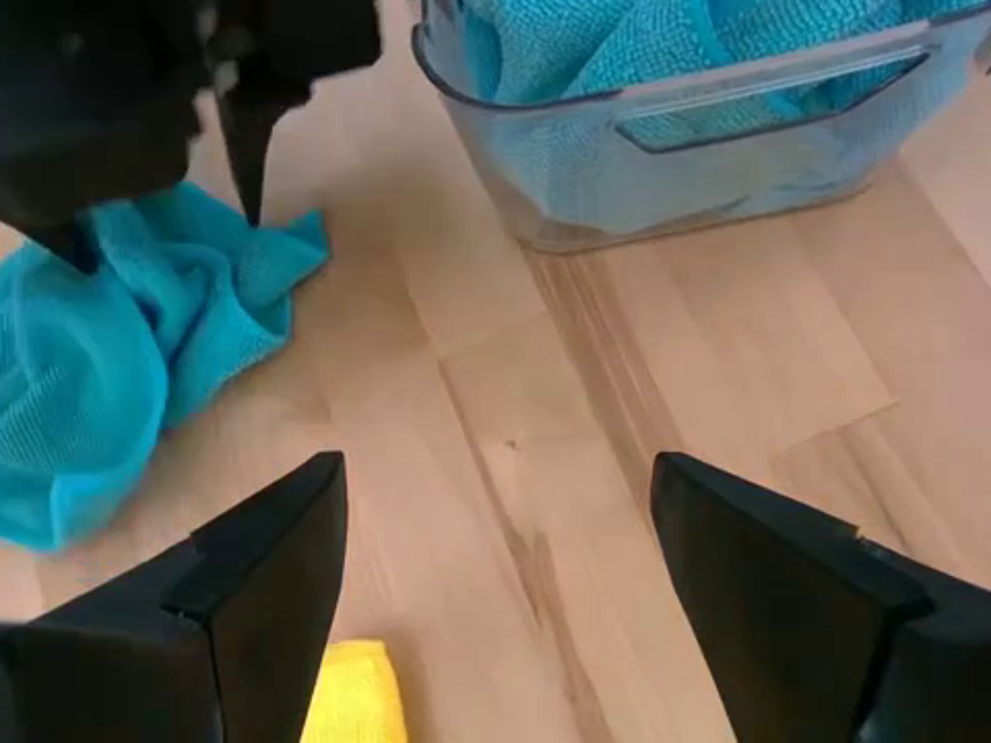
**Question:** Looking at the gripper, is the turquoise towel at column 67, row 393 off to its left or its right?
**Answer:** left

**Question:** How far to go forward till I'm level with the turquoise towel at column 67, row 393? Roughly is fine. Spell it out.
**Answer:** fourteen centimetres

